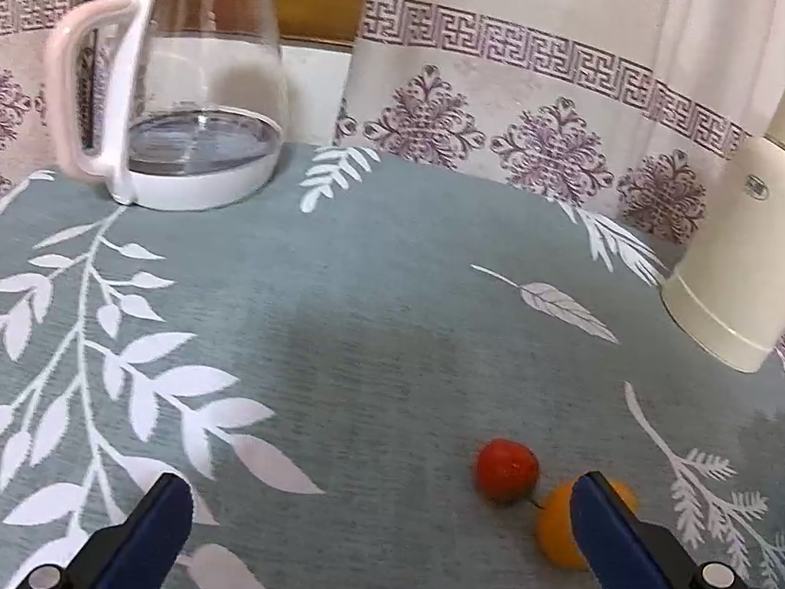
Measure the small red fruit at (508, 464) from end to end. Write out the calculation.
Physical span: about 2.6 cm
Edges: (496, 501), (516, 442)
Span in pixels = sqrt((516 - 496)^2 + (501 - 442)^2) = 62 px
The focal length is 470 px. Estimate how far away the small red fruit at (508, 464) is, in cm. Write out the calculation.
Distance from the camera = focal length * physical span / span in pixels = 470 * 2.6 / 62 = 19.7 cm
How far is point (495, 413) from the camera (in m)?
0.226
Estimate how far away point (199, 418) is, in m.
0.190
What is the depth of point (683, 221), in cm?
51.7
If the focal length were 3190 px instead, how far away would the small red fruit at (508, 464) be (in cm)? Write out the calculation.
Distance from the camera = focal length * physical span / span in pixels = 3190 * 2.6 / 62 = 133.8 cm
